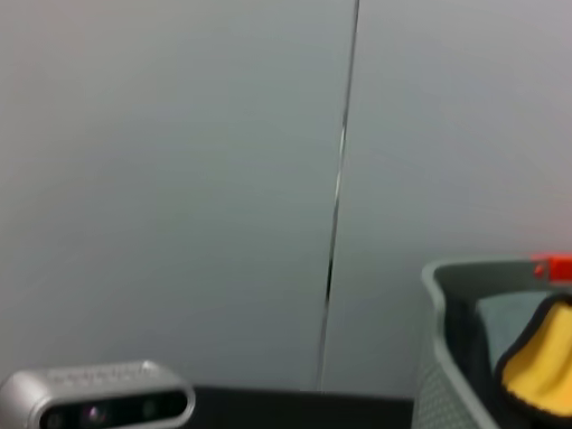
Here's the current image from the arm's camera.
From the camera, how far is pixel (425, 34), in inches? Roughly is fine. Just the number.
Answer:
24
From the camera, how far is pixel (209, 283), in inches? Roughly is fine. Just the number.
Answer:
28
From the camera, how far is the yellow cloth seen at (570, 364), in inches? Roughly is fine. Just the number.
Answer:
19
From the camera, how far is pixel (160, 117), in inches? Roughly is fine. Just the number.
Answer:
26
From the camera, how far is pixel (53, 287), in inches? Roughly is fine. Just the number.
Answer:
28
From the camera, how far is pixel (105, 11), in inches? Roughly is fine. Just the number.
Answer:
24
